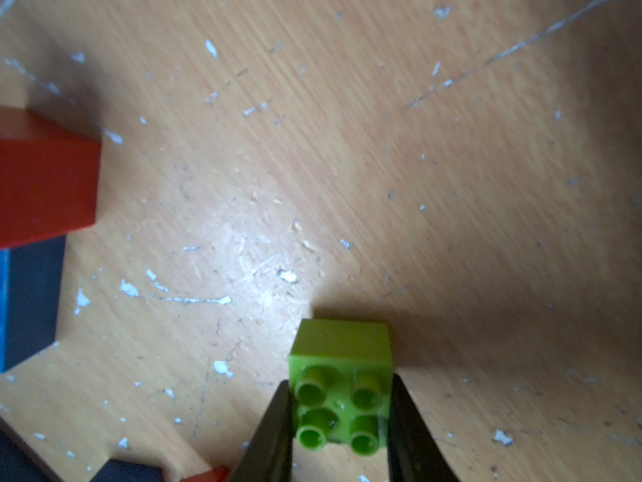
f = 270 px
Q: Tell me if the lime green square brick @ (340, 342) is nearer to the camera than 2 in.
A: nope
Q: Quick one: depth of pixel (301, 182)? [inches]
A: 3.5
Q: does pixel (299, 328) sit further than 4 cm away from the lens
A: yep
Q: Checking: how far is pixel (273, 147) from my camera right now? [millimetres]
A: 87
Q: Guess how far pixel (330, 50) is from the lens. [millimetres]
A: 77
